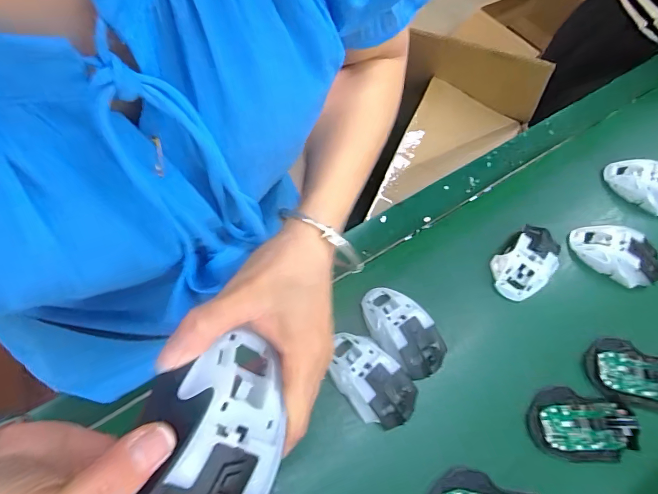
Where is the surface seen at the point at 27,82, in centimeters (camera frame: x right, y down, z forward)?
(-9.5, -5.2, 11.8)

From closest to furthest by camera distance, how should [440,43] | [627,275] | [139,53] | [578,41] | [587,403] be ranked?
[139,53]
[587,403]
[627,275]
[440,43]
[578,41]

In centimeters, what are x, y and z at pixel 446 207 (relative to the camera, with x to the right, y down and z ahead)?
(16.9, -5.6, 54.6)

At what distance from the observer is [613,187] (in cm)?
57.3

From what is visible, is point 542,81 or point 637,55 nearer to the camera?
point 542,81

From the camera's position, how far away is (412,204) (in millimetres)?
548

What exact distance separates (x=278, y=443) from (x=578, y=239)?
0.512 metres

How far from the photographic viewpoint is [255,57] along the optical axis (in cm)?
16.5

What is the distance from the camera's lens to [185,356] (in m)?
0.183

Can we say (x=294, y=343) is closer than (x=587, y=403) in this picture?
Yes

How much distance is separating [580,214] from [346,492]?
0.496m

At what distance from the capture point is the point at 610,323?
1.580 feet

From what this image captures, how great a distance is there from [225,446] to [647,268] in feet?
1.832

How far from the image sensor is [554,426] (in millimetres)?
416

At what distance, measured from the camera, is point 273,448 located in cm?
19.1

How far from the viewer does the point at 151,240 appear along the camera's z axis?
0.185 m

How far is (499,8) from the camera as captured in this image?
1.612 metres

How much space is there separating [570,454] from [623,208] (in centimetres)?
36.9

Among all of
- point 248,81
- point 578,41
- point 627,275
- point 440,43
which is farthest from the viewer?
point 578,41

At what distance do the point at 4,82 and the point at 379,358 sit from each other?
378mm

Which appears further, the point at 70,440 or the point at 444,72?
the point at 444,72

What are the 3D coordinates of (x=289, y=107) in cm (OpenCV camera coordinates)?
(-2.1, -7.1, 19.4)

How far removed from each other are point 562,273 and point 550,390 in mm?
161
